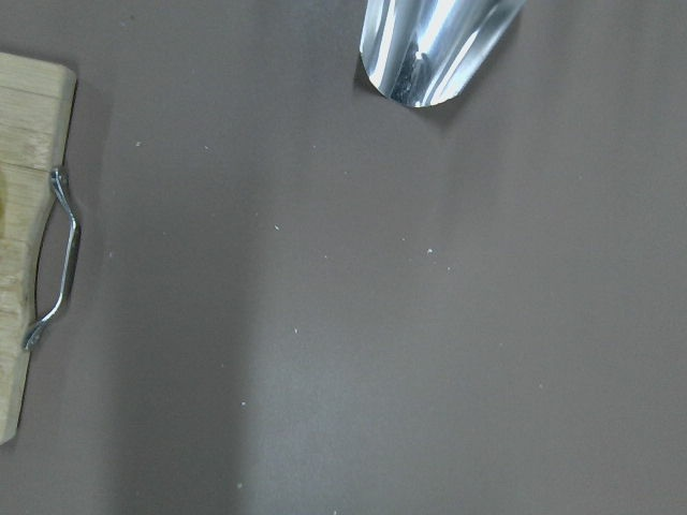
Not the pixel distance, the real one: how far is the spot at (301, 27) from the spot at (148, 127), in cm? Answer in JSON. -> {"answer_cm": 11.8}
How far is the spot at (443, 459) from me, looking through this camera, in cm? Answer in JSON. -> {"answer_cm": 34.3}
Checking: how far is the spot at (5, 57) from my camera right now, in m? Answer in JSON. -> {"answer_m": 0.297}
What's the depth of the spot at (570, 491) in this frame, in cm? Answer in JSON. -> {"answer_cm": 34.8}
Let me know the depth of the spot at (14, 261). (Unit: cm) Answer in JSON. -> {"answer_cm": 30.5}
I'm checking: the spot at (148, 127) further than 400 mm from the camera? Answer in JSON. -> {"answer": false}
